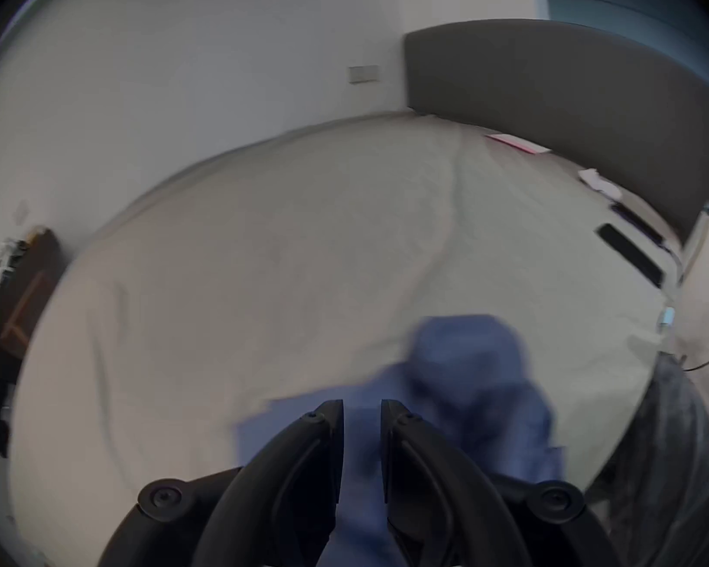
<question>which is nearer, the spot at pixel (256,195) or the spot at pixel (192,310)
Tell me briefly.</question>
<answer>Looks like the spot at pixel (192,310).</answer>
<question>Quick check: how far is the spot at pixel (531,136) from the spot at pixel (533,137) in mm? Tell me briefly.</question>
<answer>About 9 millimetres.</answer>
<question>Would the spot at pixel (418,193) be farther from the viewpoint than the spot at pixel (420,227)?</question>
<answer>Yes</answer>
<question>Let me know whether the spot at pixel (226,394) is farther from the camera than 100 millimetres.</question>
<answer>Yes</answer>
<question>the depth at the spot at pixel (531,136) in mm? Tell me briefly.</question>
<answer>Estimated at 639 millimetres.</answer>
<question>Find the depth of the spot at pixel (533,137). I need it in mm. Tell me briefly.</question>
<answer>Close to 636 millimetres.</answer>
